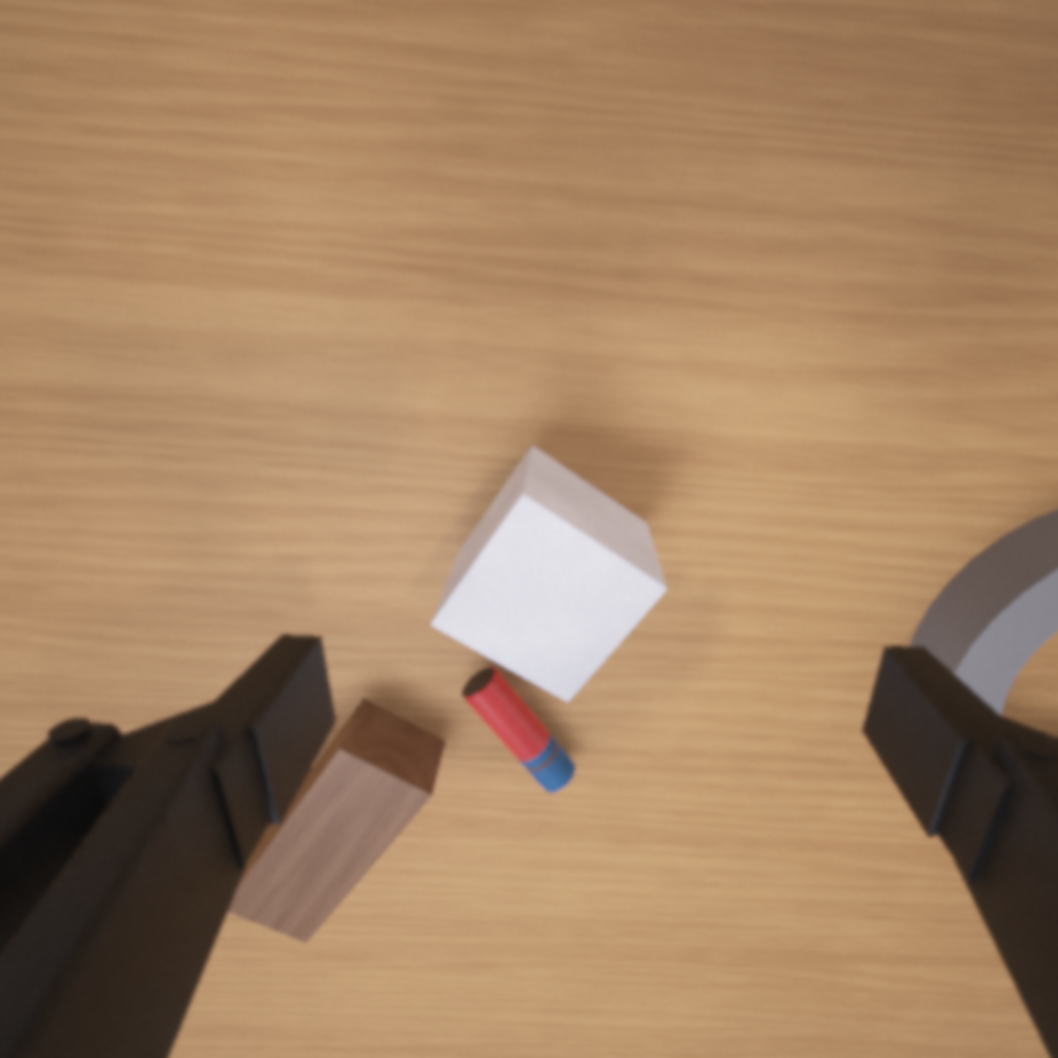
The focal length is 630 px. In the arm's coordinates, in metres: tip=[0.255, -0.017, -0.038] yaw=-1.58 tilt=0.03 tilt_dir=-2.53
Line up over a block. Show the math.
Block: at (551, 577)
Spot straight below the gripper: (591, 575)
Gap right in the picture ≈ -0.009 m
Gap up in the picture ≈ -0.001 m
Picture right, in the arm's axes = (cos(yaw), sin(yaw)) = (cos(-1.58), sin(-1.58)) = (-0.009, -1.000)
Picture up, in the arm's axes = (-sin(yaw), cos(yaw)) = (1.000, -0.009)
Move = gap right * picture right + gap up * picture up = -0.009 * (-0.009, -1.000) + (-0.001) * (1.000, -0.009) = (-0.001, 0.009) m
Target = tip + move = (0.255, -0.017) + (-0.001, 0.009) = (0.254, -0.008) m
Distance to move = sqrt((-0.001)^2 + 0.009^2) = 0.009 m
Already lined up (within 0.02 m)? 0.009 < 0.02, so yes
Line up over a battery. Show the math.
Battery: at (519, 728)
Spot straight below the gripper: (591, 575)
Gap right in the picture ≈ -0.020 m
Gap up in the picture ≈ -0.072 m
Picture right, in the arm's axes = (cos(yaw), sin(yaw)) = (cos(-1.58), sin(-1.58)) = (-0.009, -1.000)
Picture up, in the arm's axes = (-sin(yaw), cos(yaw)) = (1.000, -0.009)
Move = gap right * picture right + gap up * picture up = -0.020 * (-0.009, -1.000) + (-0.072) * (1.000, -0.009) = (-0.072, 0.021) m
Target = tip + move = (0.255, -0.017) + (-0.072, 0.021) = (0.183, 0.004) m
Distance to move = sqrt((-0.072)^2 + 0.021^2) = 0.075 m
Already lined up (within 0.02 m)? 0.075 >= 0.02, so no
